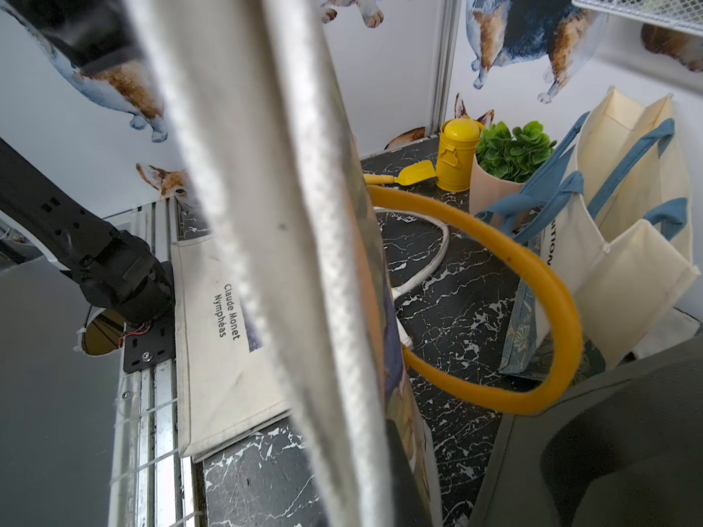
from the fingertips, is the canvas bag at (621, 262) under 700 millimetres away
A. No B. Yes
B
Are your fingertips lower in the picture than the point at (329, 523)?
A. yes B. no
B
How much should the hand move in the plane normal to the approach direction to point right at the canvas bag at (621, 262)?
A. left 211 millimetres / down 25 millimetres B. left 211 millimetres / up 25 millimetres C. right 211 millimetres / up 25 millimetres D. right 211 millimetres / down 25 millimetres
D
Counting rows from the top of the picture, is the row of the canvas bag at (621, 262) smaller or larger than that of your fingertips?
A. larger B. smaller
B
